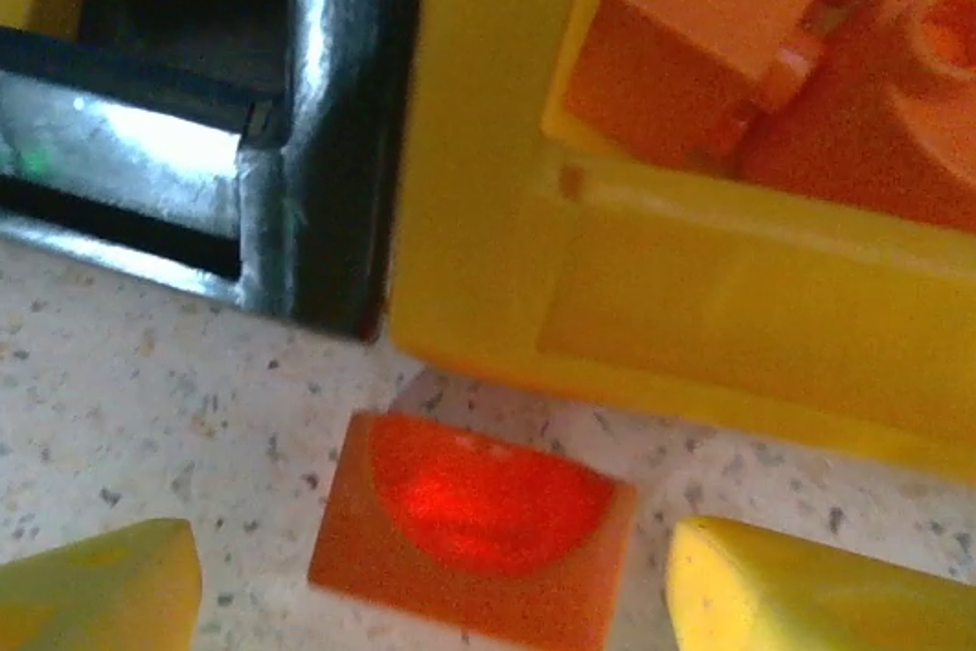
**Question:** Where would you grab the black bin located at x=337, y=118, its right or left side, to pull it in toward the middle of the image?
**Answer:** right

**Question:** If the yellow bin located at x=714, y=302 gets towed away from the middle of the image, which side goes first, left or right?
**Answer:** right

